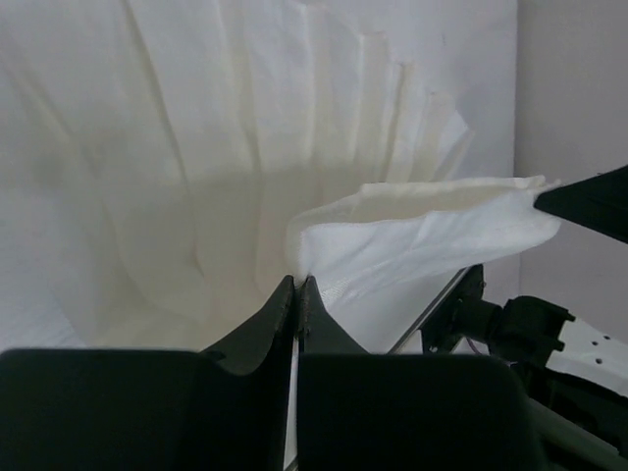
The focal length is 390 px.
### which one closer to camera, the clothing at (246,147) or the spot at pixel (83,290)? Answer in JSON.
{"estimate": "spot at pixel (83,290)"}

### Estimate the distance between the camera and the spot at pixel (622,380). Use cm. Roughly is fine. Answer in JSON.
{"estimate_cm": 44}

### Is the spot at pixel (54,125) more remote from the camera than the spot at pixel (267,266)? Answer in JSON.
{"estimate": false}

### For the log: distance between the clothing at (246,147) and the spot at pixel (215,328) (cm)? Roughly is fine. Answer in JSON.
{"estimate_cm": 13}

